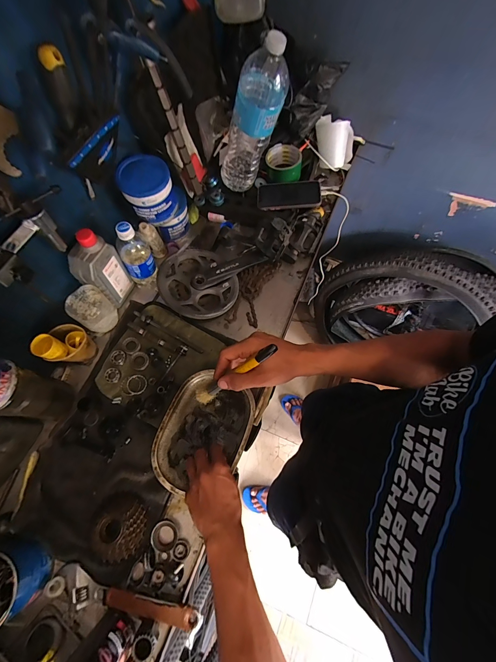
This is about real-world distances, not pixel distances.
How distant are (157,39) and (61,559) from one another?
0.825 meters

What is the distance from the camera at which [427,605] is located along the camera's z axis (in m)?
0.182

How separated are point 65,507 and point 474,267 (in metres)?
1.324

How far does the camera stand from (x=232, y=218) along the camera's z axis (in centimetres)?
73.1

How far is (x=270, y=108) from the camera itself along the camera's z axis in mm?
524

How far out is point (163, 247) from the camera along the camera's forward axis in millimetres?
681

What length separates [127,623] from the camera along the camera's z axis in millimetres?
434

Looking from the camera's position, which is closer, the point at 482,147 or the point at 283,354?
the point at 283,354

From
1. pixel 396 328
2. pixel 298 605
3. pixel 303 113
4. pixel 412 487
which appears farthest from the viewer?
pixel 396 328

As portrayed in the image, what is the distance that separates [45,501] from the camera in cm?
49.6

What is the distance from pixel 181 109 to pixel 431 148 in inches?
26.29

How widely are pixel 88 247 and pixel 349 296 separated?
969 millimetres

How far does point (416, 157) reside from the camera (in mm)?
814

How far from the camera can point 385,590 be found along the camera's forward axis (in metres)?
0.219

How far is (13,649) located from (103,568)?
14.2cm

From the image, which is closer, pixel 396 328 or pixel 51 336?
pixel 51 336

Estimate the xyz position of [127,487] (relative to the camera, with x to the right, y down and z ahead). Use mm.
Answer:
(-219, 284, 518)

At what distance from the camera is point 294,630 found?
3.520 feet

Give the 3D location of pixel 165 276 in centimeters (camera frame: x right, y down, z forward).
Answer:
(-18.3, -12.1, 62.9)

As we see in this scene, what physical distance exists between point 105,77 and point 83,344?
1.403ft

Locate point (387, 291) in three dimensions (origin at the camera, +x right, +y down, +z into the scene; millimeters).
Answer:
(525, -149, 1069)

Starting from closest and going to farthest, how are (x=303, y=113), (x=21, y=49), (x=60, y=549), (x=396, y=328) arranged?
1. (x=21, y=49)
2. (x=60, y=549)
3. (x=303, y=113)
4. (x=396, y=328)

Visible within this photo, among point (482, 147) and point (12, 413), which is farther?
point (482, 147)
